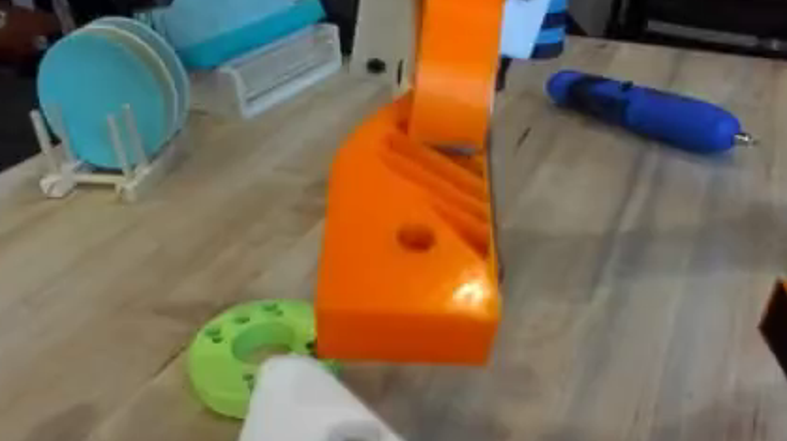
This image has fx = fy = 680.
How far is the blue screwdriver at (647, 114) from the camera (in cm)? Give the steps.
True size ≈ 4.3 cm
Edges: (641, 133), (656, 90)
Size in pixels = √((656 − 641)² + (133 − 90)²) = 46 px
Depth = focal length × true size / size in pixels = 680 × 4.3 / 46 = 63.6 cm
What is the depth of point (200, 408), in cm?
39.2
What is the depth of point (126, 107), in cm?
57.5
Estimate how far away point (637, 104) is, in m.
0.67
